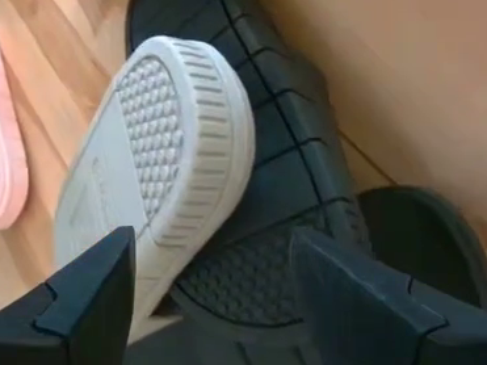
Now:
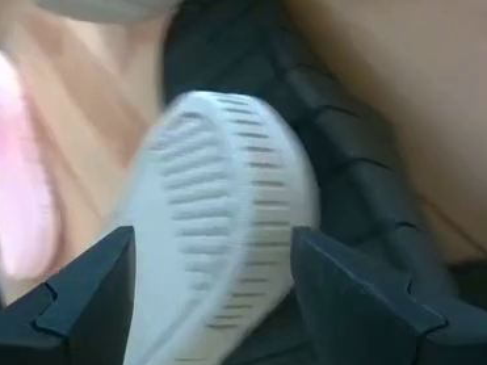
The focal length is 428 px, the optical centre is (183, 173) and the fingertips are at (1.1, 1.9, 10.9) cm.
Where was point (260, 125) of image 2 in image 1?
[209, 67]
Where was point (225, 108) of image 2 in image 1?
[179, 51]
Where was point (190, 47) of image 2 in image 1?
[155, 4]
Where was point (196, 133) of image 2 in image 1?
[153, 74]
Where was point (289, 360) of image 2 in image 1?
[227, 267]
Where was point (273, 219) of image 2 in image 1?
[217, 150]
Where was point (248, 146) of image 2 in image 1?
[198, 85]
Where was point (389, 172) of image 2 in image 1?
[311, 104]
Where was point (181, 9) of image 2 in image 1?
out of view
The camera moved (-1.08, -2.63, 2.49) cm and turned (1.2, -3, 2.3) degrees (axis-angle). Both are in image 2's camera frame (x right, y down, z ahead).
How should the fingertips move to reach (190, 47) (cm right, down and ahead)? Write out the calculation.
In image 1: (155, 4)
Lens distortion: small
Without the rotation = (155, 4) rotated by (-1.2, 3, -2.3) degrees = (171, 15)
Parallax in y = 15 − 47 = -32 px
Pixels from centre = 15 − 173 = -158 px
Depth = (focal length × move down − pixels from centre × move ahead) / parallax = (428 × (-2.63) − (-158) × 2.49) / (-32) = (-1125.64 − (-393.42)) / (-32) = -732.22 / (-32) = 22.9 cm
Right of the camera = (x − centre x) × depth / focal length = (190 − 183) × 22.9 / 428 = 0.4 cm
Down from the camera = (y − centre y) × depth / focal length = (47 − 173) × 22.9 / 428 = -6.7 cm
From the fingertips = (right, down, depth) − fingertips = (0.4, -6.7, 22.9) − (1.1, 1.9, 10.9) = (-0.7, -8.6, 12.0) cm
Would the fingertips close on that exact spot? no
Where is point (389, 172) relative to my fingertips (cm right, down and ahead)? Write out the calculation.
In image 1: (311, 104)
Lens distortion: small
Without the rotation = (311, 104) rotated by (-1.2, 3, -2.3) degrees = (333, 106)
Parallax in y = 106 − 172 = -66 px
Pixels from centre = 106 − 173 = -67 px
Depth = (focal length × move down − pixels from centre × move ahead) / parallax = (428 × (-2.63) − (-67) × 2.49) / (-66) = (-1125.64 − (-166.83)) / (-66) = -958.81 / (-66) = 14.5 cm
Right of the camera = (x − centre x) × depth / focal length = (389 − 183) × 14.5 / 428 = 7.0 cm
Down from the camera = (y − centre y) × depth / focal length = (172 − 173) × 14.5 / 428 = 0.0 cm
From the fingertips = (right, down, depth) − fingertips = (7.0, 0.0, 14.5) − (1.1, 1.9, 10.9) = (5.9, -1.9, 3.6) cm
Would the fingertips close on that exact spot? no
